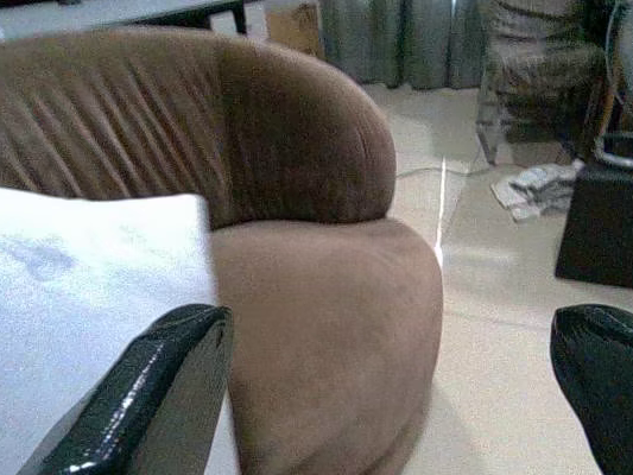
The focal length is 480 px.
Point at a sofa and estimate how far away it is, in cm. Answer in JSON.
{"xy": [320, 310], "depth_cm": 65.8}
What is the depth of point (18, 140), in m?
0.71
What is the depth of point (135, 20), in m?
1.07
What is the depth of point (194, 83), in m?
0.85
